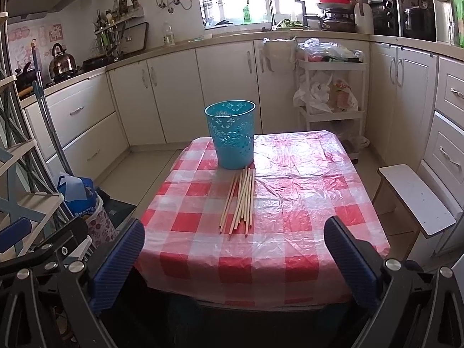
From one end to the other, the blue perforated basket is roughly 19.6 cm.
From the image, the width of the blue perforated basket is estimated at 10.9 cm.
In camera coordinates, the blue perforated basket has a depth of 50.8 cm.
